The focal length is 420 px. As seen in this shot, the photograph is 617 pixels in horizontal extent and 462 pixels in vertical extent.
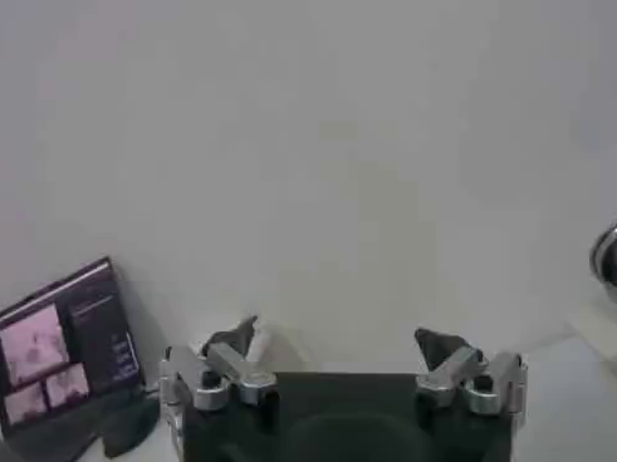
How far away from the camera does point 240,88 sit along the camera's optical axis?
27.67 inches

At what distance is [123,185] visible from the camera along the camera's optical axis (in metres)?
0.795

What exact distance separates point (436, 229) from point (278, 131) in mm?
305

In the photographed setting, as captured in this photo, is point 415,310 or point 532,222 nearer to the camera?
point 532,222

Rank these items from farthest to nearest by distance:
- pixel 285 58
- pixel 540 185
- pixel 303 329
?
pixel 303 329 > pixel 285 58 > pixel 540 185

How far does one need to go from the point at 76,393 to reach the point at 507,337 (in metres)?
0.818

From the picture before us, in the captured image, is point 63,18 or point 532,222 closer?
point 532,222

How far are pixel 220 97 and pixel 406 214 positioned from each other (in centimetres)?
37.1

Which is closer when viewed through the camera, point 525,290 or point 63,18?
point 525,290

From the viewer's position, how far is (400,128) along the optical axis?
0.642 meters

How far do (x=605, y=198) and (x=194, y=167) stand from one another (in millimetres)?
657

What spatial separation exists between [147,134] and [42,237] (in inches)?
13.18

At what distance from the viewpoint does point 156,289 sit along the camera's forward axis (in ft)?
2.662

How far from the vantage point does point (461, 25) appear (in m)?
0.592

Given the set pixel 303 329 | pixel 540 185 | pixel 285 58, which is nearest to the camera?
pixel 540 185

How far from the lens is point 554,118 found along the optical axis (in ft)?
1.907

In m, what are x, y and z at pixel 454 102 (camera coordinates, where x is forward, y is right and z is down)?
(0.614, 0.218, -0.192)

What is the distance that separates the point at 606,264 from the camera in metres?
0.388

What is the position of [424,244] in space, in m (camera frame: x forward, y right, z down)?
(0.664, 0.186, 0.021)

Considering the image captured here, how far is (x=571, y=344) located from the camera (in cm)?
61.1

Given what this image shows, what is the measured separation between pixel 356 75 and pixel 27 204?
0.712 m

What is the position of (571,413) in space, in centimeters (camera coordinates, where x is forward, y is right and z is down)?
(50.2, 32.8, 22.8)

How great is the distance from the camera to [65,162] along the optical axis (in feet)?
2.697
